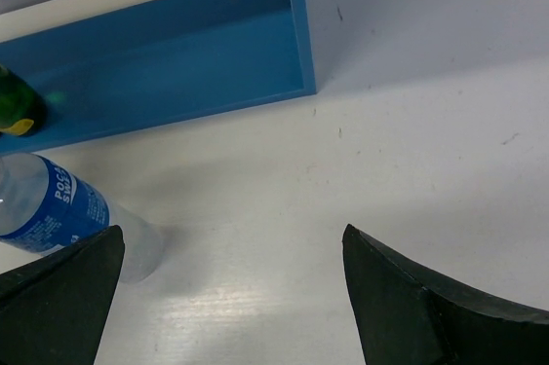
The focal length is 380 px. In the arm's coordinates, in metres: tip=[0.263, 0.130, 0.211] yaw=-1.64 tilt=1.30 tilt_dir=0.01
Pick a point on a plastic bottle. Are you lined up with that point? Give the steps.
Plastic bottle: at (23, 199)
Where the gripper would land if lowered vertically: (303, 302)
Offset right in the picture ≈ -0.142 m
Offset up in the picture ≈ 0.043 m
Picture right, in the arm's axes = (cos(yaw), sin(yaw)) = (cos(-1.64), sin(-1.64)) = (-0.069, -0.998)
Picture up, in the arm's axes = (-sin(yaw), cos(yaw)) = (0.998, -0.069)
Move = offset right × picture right + offset up × picture up = -0.142 × (-0.069, -0.998) + 0.043 × (0.998, -0.069) = (0.053, 0.139) m
Goal = tip + move = (0.263, 0.130) + (0.053, 0.139) = (0.316, 0.269) m
Distance to move = √(0.053² + 0.139²) = 0.149 m
Lined up (within 0.02 m)? 0.149 ≥ 0.02, so no
